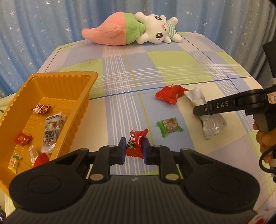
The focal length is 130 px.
How far is the red candy seen at (136, 143) from where the picture was taken in centimeters? A rough figure will do. Say it as you would aloud.
fifteen centimetres
I need to know which of pixel (206, 164) and the orange tray seen at (52, 83) is farther from the camera.
the orange tray seen at (52, 83)
Check which of pixel (75, 67) and pixel (51, 41) is farther from the camera.
pixel (51, 41)
At what distance from the camera does pixel (156, 47) appear in centimeters? A rough figure will do. Say it as you would aloud.
forty-three centimetres
Tell me if pixel (226, 82) is beyond 44 centimetres from the camera. True or false?
false
